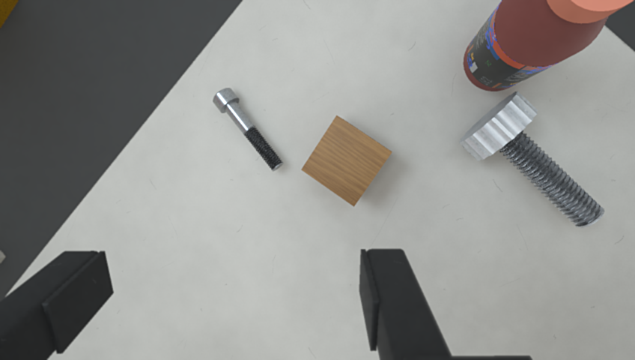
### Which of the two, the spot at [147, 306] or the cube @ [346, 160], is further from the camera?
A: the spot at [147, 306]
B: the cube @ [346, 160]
A

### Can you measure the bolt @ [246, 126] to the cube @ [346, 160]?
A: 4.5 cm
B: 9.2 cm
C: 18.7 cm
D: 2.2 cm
B

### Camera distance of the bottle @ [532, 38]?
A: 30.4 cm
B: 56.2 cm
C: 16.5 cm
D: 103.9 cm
C

